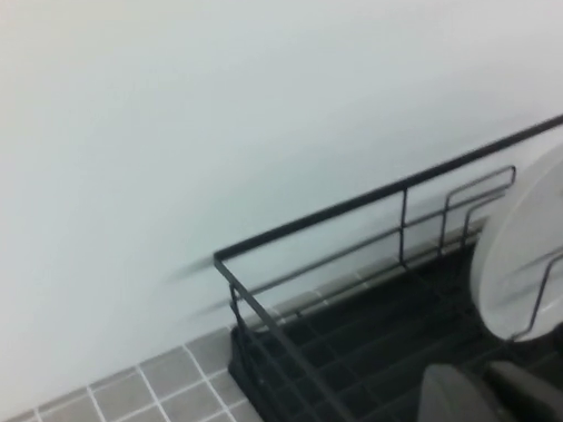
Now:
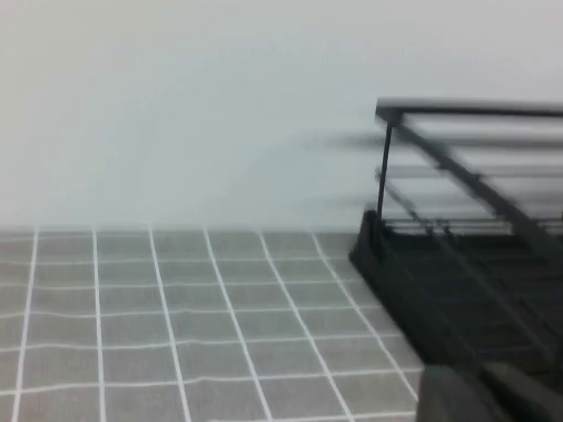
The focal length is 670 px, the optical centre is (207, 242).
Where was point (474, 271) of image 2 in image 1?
[339, 353]
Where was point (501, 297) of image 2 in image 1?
[367, 382]
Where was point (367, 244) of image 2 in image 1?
[241, 365]
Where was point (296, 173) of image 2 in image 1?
[156, 311]
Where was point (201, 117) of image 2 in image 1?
[49, 311]
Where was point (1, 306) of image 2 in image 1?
out of view
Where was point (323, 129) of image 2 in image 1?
[168, 272]
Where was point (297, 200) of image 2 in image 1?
[166, 330]
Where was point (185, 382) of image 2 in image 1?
out of view
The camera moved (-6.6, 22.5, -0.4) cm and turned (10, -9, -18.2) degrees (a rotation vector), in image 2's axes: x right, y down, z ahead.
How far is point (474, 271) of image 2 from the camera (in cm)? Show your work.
In image 1: (339, 353)
Lens distortion: small
Corrected for the turn = (339, 353) rotated by (-10, 9, 18.2) degrees = (396, 541)
Parallax in y = 541 - 271 = 270 px
Pixels from centre = 541 - 242 = 299 px
Depth = (focal length · move down - pixels from centre · move ahead) / parallax = (670 · 22.5 - 299 · (-0.4)) / 270 = (15075 - (-119.6)) / 270 = 15194.6 / 270 = 56.3 cm
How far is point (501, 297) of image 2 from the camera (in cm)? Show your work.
In image 1: (367, 382)
Lens distortion: small
Corrected for the turn = (367, 382) rotated by (-10, 9, 18.2) degrees = (417, 585)
Parallax in y = 585 - 297 = 288 px
Pixels from centre = 585 - 242 = 343 px
Depth = (focal length · move down - pixels from centre · move ahead) / parallax = (670 · 22.5 - 343 · (-0.4)) / 288 = (15075 - (-137.2)) / 288 = 15212.2 / 288 = 52.8 cm
